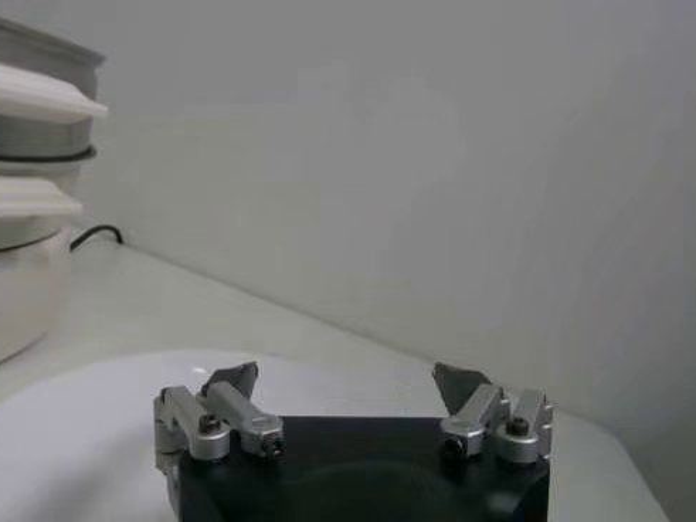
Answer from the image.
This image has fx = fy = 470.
Distance of the spot at pixel (435,84) from the lens? No need to be exact. Say it as you would aloud. forty-eight centimetres
the camera and the spot at pixel (669,488) less than 90 centimetres apart? yes
Is the spot at pixel (611,464) more than 70 centimetres from where the picture was taken? no
Where along the depth axis is the spot at pixel (342,182), counting from the camera? No need to be exact. Say it as you would aloud. fifty-three centimetres
What's the camera depth reading for the spot at pixel (33,136)? No need to be exact. Say it as you would aloud. twenty-six centimetres
So how far away from us is the spot at pixel (114,165) in this picture? No need to be exact. Say it as you would aloud. sixty centimetres
